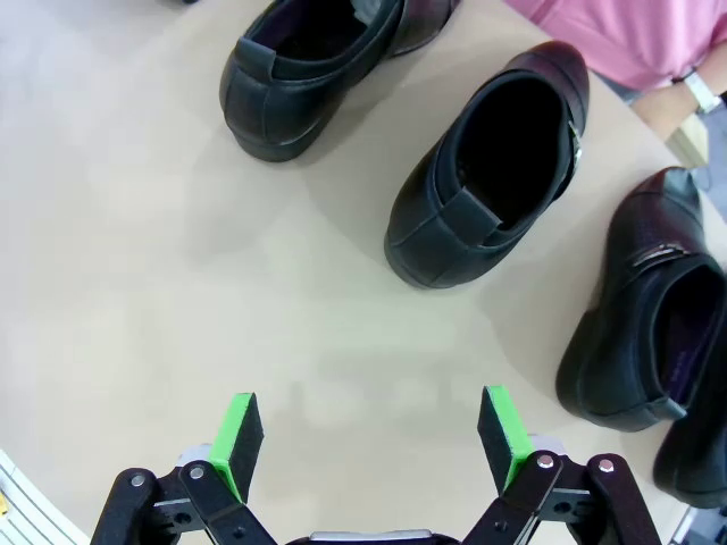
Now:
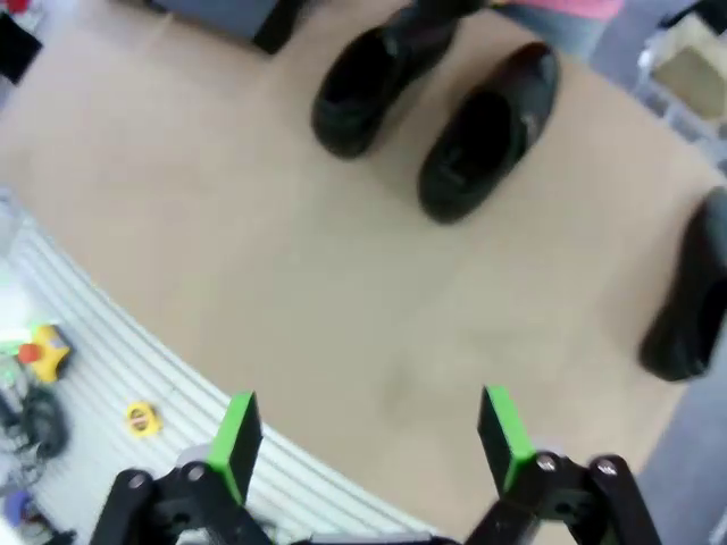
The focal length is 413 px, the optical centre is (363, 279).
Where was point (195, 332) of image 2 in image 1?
[21, 414]
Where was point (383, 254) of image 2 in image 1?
[319, 329]
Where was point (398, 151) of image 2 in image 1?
[360, 159]
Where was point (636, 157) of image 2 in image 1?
hidden
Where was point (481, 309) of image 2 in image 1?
[469, 425]
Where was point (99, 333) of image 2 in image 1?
out of view
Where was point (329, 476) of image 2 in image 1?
out of view
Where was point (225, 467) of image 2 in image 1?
on the gripper
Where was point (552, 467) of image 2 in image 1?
on the gripper
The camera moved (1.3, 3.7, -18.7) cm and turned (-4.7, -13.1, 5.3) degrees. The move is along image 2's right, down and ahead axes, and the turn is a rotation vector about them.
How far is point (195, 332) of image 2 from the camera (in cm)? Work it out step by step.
Match in image 1: (21, 414)
Lens distortion: too large to triangulate
Depth ≈ 46.1 cm
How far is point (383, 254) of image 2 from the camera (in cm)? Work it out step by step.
Match in image 1: (319, 329)
Lens distortion: small
With the camera's turn undone = (319, 329) rotated by (4.7, 13.1, -5.3) degrees = (417, 294)
Shift in y = 294 − 254 = 40 px
Pixels from centre = 294 − 279 = 15 px
Depth = (focal length × move down − pixels from centre × move ahead) ÷ shift = (413 × 3.7 − 15 × (-18.7)) ÷ 40 = (1528.1 − (-280.5)) ÷ 40 = 1808.6 ÷ 40 = 45.2 cm
